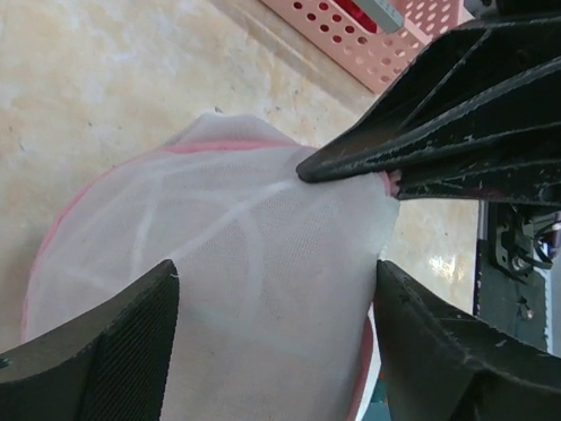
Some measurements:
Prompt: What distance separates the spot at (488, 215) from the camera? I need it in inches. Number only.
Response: 21

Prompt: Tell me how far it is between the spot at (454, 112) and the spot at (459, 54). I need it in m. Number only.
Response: 0.04

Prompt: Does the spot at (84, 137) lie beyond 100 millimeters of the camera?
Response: yep

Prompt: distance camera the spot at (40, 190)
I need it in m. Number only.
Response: 0.26

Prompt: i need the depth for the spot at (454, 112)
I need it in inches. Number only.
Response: 6

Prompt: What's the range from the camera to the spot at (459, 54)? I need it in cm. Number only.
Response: 17

